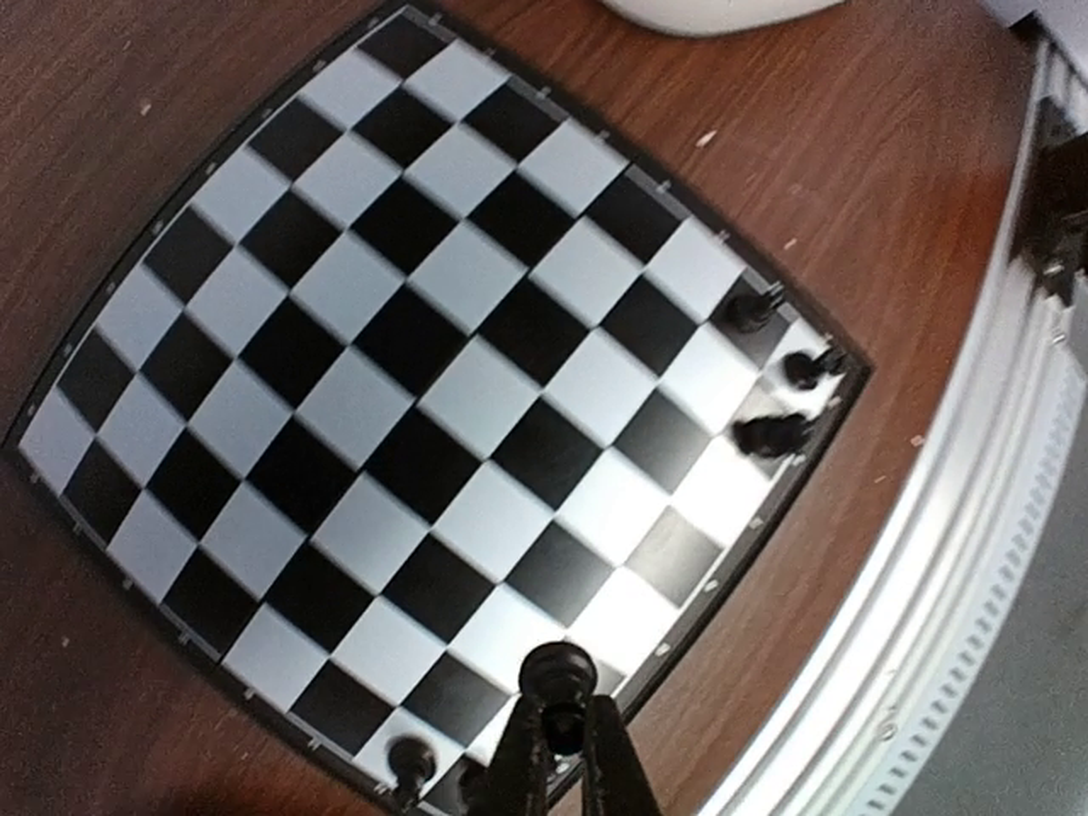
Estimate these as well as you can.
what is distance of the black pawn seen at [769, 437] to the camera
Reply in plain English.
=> Maybe 209 millimetres.
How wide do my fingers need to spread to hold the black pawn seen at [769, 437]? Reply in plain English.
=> 16 millimetres or so.
